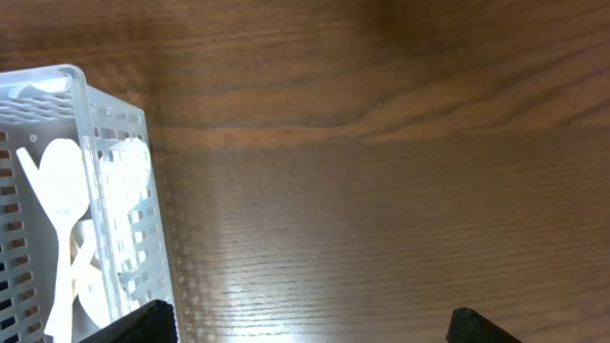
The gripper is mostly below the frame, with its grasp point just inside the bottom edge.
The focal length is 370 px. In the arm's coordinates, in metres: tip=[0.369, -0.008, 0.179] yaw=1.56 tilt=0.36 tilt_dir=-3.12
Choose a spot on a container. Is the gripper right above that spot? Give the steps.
Container: at (23, 108)
Going straight down, the gripper lands at: (313, 226)
Gap right in the image ≈ -0.186 m
Gap up in the image ≈ 0.082 m
Image right, in the arm's axes = (cos(yaw), sin(yaw)) = (cos(1.56), sin(1.56)) = (0.011, 1.000)
Image up, in the arm's axes = (-sin(yaw), cos(yaw)) = (-1.000, 0.011)
Move = gap right × image right + gap up × image up = -0.186 × (0.011, 1.000) + 0.082 × (-1.000, 0.011) = (-0.084, -0.185) m
Goal = tip + move = (0.369, -0.008) + (-0.084, -0.185) = (0.285, -0.193) m
Length of the move = √((-0.084)² + (-0.185)²) = 0.203 m
Lined up (within 0.02 m)? 0.203 ≥ 0.02, so no
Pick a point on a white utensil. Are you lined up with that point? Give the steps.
White utensil: at (58, 184)
Going straight down, the gripper lands at: (313, 226)
Gap right in the image ≈ -0.186 m
Gap up in the image ≈ 0.033 m
Image right, in the arm's axes = (cos(yaw), sin(yaw)) = (cos(1.56), sin(1.56)) = (0.011, 1.000)
Image up, in the arm's axes = (-sin(yaw), cos(yaw)) = (-1.000, 0.011)
Move = gap right × image right + gap up × image up = -0.186 × (0.011, 1.000) + 0.033 × (-1.000, 0.011) = (-0.035, -0.186) m
Goal = tip + move = (0.369, -0.008) + (-0.035, -0.186) = (0.334, -0.194) m
Length of the move = √((-0.035)² + (-0.186)²) = 0.189 m
Lined up (within 0.02 m)? 0.189 ≥ 0.02, so no
